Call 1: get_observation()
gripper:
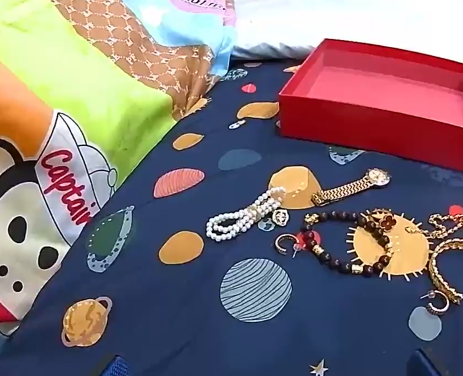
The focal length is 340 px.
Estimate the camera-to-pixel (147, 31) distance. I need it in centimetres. The distance between the lens and pixel (147, 31) is 48.4 cm.
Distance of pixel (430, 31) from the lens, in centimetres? Measured from the camera, pixel (430, 31) is 58.3 cm away.
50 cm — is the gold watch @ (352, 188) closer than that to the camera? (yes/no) Yes.
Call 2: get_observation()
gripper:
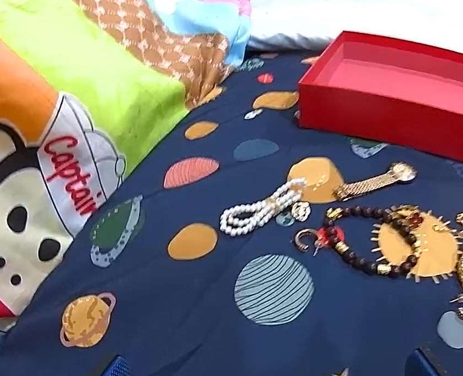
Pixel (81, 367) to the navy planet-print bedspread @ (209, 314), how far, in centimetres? Pixel (81, 367) and the navy planet-print bedspread @ (209, 314) are 8.9 cm apart.
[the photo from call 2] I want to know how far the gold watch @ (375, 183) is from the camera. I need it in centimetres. The camera is separated from the gold watch @ (375, 183) by 25.4 cm.
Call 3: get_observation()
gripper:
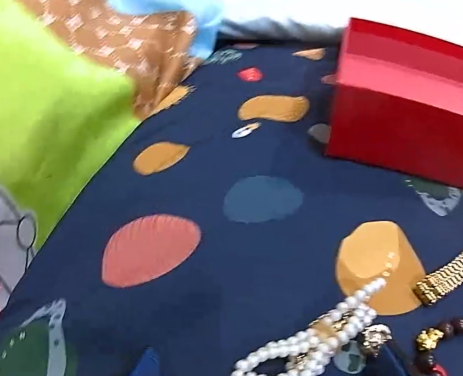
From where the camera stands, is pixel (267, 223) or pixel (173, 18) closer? Comparing pixel (267, 223) and pixel (173, 18), the smaller distance from the camera belongs to pixel (267, 223).
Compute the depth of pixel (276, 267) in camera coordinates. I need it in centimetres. The camera sees pixel (276, 267) at a depth of 14.1 cm.
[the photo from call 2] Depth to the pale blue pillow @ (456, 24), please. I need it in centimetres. The pale blue pillow @ (456, 24) appears at a camera distance of 57.6 cm.
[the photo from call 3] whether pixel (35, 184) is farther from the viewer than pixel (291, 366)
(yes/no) Yes.
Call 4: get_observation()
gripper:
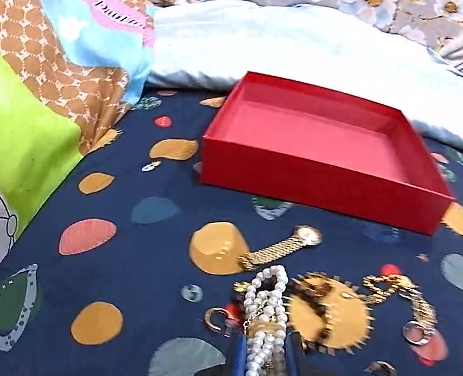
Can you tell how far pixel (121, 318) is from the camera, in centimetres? Pixel (121, 318) is at a depth of 19.6 cm.
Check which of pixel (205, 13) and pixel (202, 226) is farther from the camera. Of pixel (205, 13) and pixel (202, 226), the one with the larger depth is pixel (205, 13).
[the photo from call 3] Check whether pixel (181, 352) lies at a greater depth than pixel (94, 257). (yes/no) No.
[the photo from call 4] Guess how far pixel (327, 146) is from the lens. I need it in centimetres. From where the picture was taken, pixel (327, 146) is about 41.8 cm away.
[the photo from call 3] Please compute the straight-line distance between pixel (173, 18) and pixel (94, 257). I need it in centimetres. Between pixel (173, 18) and pixel (94, 257), the distance is 26.2 cm.
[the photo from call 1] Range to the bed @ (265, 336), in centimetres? From where the picture was taken, the bed @ (265, 336) is about 19.0 cm away.
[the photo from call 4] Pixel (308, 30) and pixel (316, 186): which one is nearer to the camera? For pixel (308, 30) versus pixel (316, 186), closer to the camera is pixel (316, 186).
